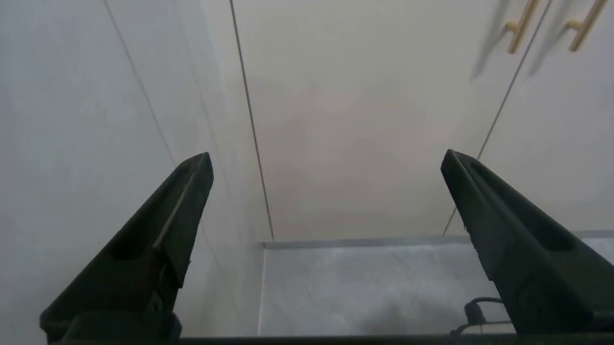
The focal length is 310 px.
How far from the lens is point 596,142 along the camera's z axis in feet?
1.62

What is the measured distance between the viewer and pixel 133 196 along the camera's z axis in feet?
0.70

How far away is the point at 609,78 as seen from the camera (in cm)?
42.2

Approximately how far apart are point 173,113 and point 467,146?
0.45 m

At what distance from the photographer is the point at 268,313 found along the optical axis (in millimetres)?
678

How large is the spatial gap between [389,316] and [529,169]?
403 millimetres

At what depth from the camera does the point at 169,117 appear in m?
0.28

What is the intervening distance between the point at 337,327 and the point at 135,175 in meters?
0.58

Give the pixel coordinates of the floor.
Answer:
(385, 297)

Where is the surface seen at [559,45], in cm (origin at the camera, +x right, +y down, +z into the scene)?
(32.0, -16.5, 39.1)

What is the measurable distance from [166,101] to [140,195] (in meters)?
0.09

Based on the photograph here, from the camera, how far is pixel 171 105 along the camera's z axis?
279mm

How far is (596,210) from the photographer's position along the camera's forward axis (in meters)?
0.60

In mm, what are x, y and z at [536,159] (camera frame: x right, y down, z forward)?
(385, -27, 517)

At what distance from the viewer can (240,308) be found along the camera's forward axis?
0.51 m
